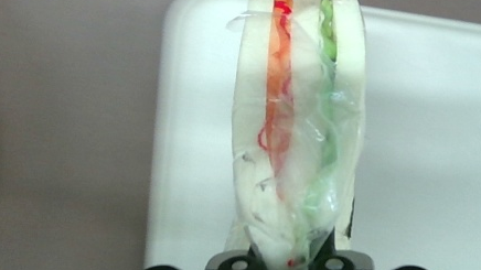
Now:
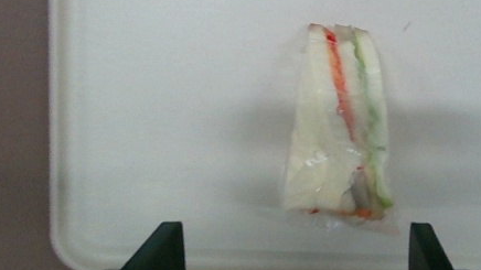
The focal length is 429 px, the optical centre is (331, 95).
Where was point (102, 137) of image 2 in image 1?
[201, 198]
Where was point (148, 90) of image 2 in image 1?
hidden
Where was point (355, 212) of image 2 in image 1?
out of view
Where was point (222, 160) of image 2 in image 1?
hidden
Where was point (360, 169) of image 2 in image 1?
moved
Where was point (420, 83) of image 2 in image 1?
out of view
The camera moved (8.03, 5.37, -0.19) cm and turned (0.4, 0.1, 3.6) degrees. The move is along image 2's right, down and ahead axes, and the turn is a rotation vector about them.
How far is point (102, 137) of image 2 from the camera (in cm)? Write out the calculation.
Same point in image 1: (201, 198)
Lens distortion: small
Corrected for the turn = (201, 198) rotated by (-0.4, -0.1, -3.6) degrees = (207, 209)
Disparity in x = 207 - 102 = 105 px
Pixels from centre = 207 - 331 = -124 px
Depth = (focal length · move right - pixels from centre · move ahead) / disparity = (429 · 8.03 - (-124) · (-0.19)) / 105 = (3444.87 - 23.56) / 105 = 3421.31 / 105 = 32.6 cm
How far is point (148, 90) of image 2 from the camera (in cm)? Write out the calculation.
Same point in image 1: hidden, so can't triangulate
Depth by eye ≈ 31.9 cm
